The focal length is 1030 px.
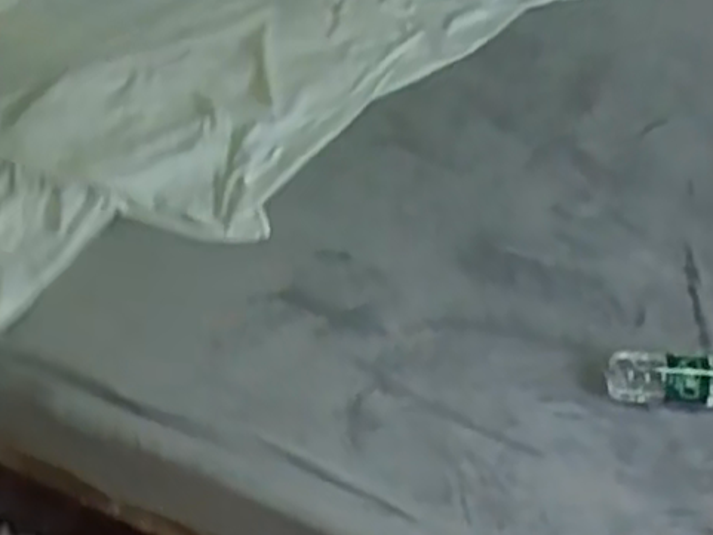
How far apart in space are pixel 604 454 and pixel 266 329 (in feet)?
1.539

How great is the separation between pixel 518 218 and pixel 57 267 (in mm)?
672

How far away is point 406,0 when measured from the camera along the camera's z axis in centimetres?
194.3

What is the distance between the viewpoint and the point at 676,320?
1443mm

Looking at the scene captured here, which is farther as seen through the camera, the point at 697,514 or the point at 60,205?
the point at 60,205

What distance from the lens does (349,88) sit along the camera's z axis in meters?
1.791

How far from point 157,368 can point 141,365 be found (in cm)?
2.5

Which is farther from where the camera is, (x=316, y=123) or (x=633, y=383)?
(x=316, y=123)

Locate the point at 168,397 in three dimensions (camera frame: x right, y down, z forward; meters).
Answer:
(-0.235, 0.163, 1.295)

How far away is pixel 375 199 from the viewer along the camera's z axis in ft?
5.067

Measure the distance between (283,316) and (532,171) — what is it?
483mm

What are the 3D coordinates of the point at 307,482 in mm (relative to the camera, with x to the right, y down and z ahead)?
(-57, 251, 1203)

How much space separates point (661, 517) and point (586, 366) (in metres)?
0.232

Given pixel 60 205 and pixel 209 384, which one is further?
pixel 60 205

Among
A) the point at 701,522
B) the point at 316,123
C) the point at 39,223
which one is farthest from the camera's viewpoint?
the point at 316,123

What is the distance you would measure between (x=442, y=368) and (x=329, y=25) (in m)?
0.803

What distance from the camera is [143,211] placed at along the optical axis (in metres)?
1.508

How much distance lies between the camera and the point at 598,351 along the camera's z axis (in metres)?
1.360

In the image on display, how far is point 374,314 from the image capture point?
4.665ft

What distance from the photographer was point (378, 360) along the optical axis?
4.438 ft

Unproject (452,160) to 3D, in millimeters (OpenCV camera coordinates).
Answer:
(151, -167, 1605)

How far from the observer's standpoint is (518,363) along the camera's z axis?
4.398 ft

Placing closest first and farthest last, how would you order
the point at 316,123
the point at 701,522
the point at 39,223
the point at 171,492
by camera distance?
the point at 701,522
the point at 171,492
the point at 39,223
the point at 316,123
